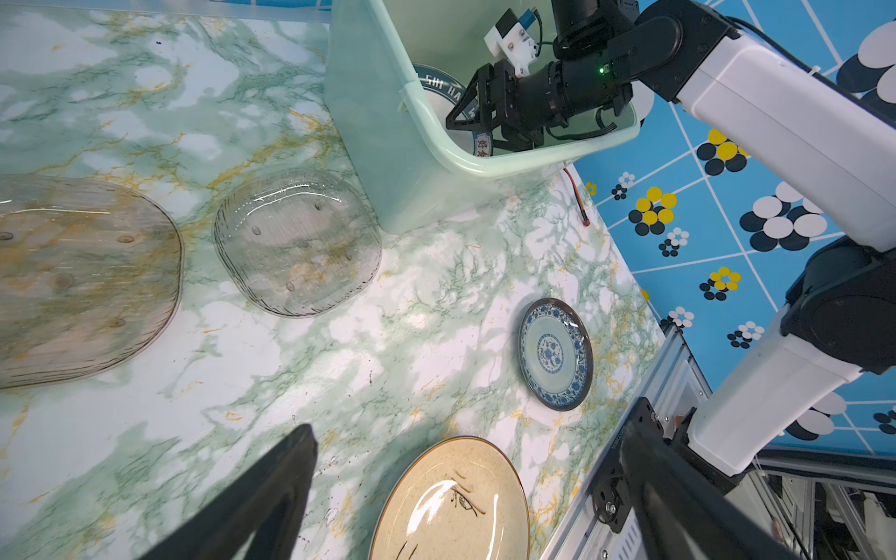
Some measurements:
Should you shift left or right to be lined up with the plastic bin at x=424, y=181?
=> Left.
How far forward along the gripper's pointing direction does the plastic bin sit relative to the gripper's fingertips? A rough figure will do. Say it as you would aloud.
=> Twenty-two centimetres.
What do the fingertips have to move, sideways, up/down and forward/back, to reach the plate at x=455, y=512? A rough figure will do. Say it as you would aloud.
=> One centimetre to the left / twenty-nine centimetres down / thirteen centimetres forward.
